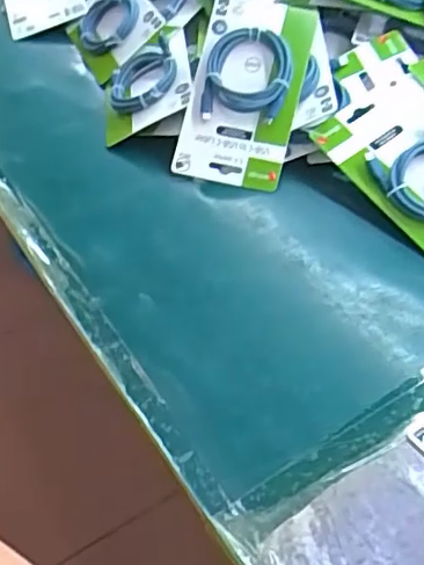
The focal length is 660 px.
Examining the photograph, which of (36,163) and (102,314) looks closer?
(102,314)

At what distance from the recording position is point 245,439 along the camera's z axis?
43.3 centimetres

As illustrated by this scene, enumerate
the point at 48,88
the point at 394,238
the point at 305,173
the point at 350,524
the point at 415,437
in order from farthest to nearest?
the point at 48,88 → the point at 305,173 → the point at 394,238 → the point at 415,437 → the point at 350,524

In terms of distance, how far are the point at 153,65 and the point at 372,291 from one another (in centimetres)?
34.3

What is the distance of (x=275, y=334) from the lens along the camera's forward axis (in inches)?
19.44

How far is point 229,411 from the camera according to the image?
444mm

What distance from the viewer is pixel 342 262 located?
0.547 metres

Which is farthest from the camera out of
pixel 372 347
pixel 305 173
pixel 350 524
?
pixel 305 173

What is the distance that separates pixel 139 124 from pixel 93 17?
0.227 metres

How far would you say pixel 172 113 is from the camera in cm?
64.2

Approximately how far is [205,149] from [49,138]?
6.62 inches

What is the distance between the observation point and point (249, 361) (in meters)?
0.475

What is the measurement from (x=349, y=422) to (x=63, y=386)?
1.375 meters

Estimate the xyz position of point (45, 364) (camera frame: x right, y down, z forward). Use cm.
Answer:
(-44.2, 21.8, 172.9)

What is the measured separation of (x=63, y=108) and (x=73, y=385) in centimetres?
113.0

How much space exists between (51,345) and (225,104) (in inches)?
48.23

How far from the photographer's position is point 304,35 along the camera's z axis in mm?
627

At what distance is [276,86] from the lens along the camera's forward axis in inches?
23.74

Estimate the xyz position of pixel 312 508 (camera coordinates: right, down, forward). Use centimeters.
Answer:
(5.9, 13.4, 40.2)

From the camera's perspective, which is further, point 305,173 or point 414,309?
point 305,173

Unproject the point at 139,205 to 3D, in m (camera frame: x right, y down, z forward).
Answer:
(-0.067, -0.070, 0.601)

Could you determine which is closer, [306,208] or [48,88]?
[306,208]

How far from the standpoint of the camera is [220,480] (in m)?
0.414
